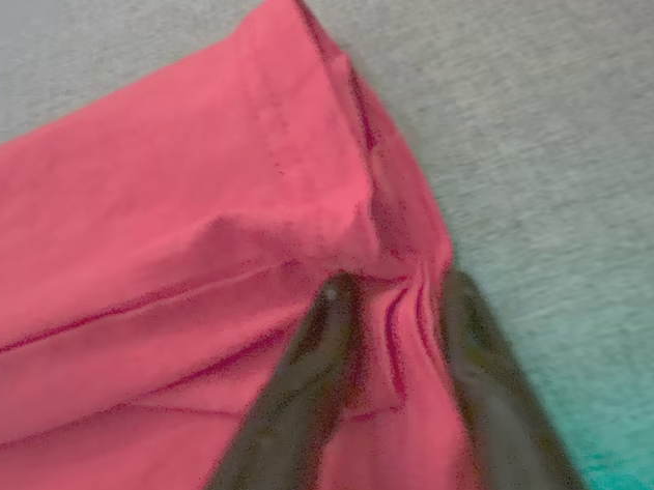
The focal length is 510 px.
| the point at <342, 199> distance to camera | 9.7 cm |
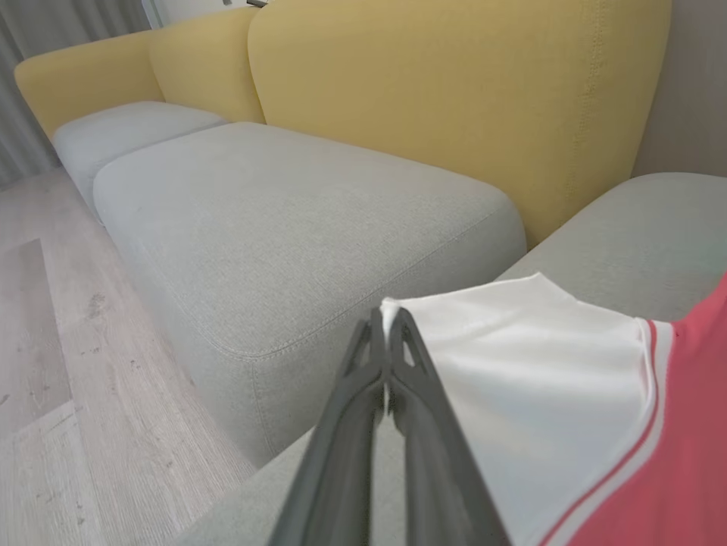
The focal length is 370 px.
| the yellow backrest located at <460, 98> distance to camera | 69.8 cm |
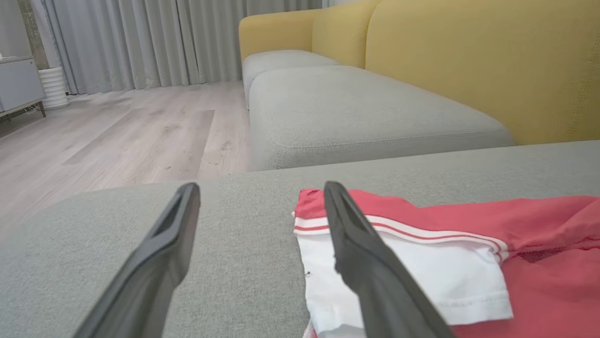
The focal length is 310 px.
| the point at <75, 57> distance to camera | 316.7 cm |
